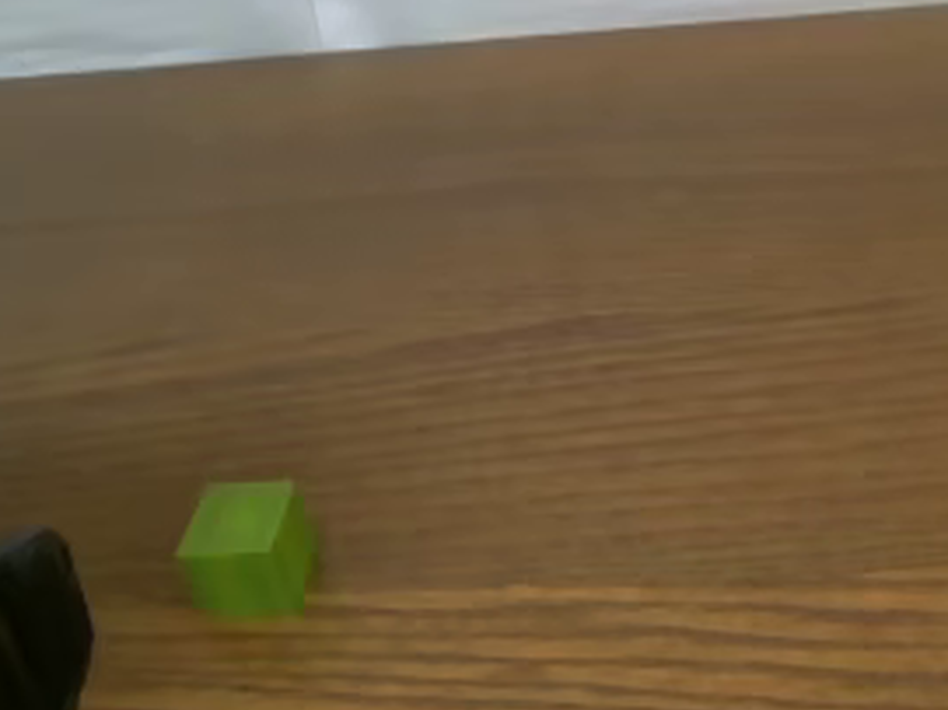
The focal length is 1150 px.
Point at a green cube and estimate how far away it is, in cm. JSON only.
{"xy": [246, 543], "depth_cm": 30.6}
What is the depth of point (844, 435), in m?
0.354
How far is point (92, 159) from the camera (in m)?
0.572
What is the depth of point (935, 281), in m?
0.415
